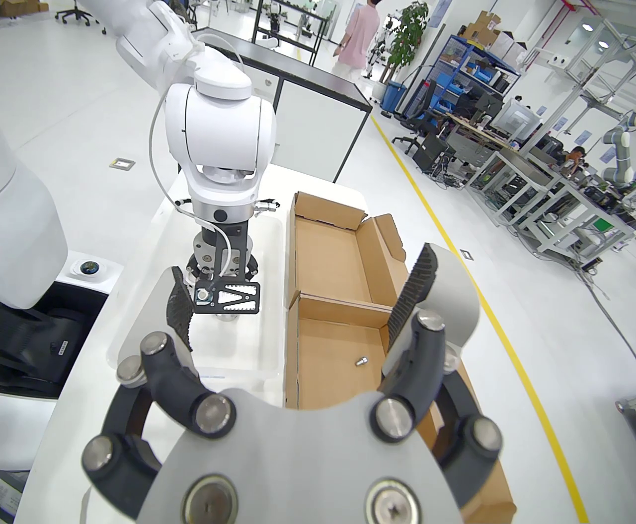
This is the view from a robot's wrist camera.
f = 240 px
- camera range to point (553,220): 310.4 centimetres
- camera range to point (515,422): 128.0 centimetres
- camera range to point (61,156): 153.7 centimetres
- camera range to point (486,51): 371.3 centimetres
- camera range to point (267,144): 23.9 centimetres
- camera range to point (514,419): 128.9 centimetres
